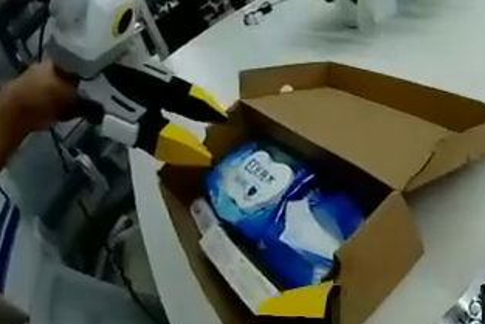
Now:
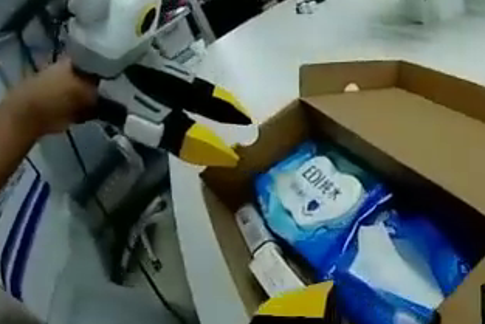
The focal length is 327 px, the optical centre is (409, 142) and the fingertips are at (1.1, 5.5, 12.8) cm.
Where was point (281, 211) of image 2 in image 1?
[227, 200]
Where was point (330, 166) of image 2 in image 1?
[268, 158]
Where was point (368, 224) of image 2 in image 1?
[293, 199]
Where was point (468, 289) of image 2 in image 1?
[363, 238]
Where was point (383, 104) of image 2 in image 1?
[313, 101]
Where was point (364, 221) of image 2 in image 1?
[291, 198]
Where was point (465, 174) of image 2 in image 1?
[376, 152]
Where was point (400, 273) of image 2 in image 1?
[317, 236]
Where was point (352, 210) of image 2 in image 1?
[283, 191]
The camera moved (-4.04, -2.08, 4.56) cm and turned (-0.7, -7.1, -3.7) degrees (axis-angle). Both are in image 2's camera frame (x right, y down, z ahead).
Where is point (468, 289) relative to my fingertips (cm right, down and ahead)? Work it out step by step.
Same point in image 1: (363, 238)
Lens distortion: too large to triangulate
Depth ≈ 16.2 cm
Right of the camera ≈ 3.2 cm
Down from the camera ≈ 7.9 cm
From the fingertips = (right, down, depth) − fingertips = (3.2, 7.9, 16.2) − (1.1, 5.5, 12.8) = (2.1, 2.4, 3.4) cm
Between the fingers? no
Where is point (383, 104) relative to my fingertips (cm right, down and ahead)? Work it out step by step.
Same point in image 1: (313, 101)
Lens distortion: too large to triangulate
Depth ≈ 37.4 cm
Right of the camera = (x − centre x) × depth / focal length = (383 − 409) × 37.4 / 327 = -3.0 cm
Down from the camera = (y − centre y) × depth / focal length = (104 − 142) × 37.4 / 327 = -4.3 cm
From the fingertips = (right, down, depth) − fingertips = (-3.0, -4.3, 37.4) − (1.1, 5.5, 12.8) = (-4.1, -9.8, 24.6) cm
Between the fingers? no
